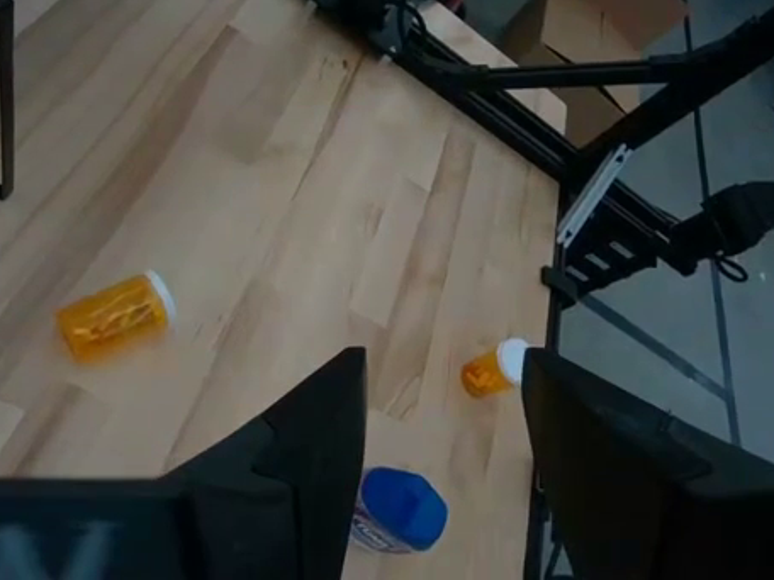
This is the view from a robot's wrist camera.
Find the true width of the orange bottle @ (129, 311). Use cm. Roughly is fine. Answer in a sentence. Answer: I'd put it at 4 cm.
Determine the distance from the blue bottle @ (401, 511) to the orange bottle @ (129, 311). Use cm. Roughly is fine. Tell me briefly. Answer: Roughly 23 cm in a straight line.
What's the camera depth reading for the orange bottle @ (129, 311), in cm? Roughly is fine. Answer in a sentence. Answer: It's about 38 cm away.
